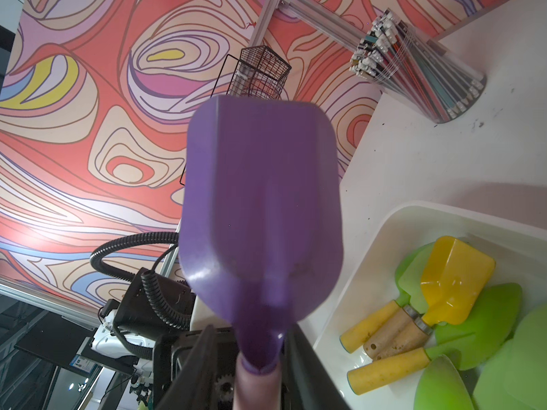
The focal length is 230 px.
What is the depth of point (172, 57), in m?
0.624
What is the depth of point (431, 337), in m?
0.282
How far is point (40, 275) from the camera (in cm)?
69.1
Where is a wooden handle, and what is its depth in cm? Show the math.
Pixel: (362, 330)
Edges: (343, 346), (398, 305)
Apparent size = sqrt((398 - 343)**2 + (346 - 305)**2) = 69 px
Physical size ~ 9.9 cm
Distance = focal length * physical size / apparent size = 230 * 9.9 / 69 = 33.0 cm
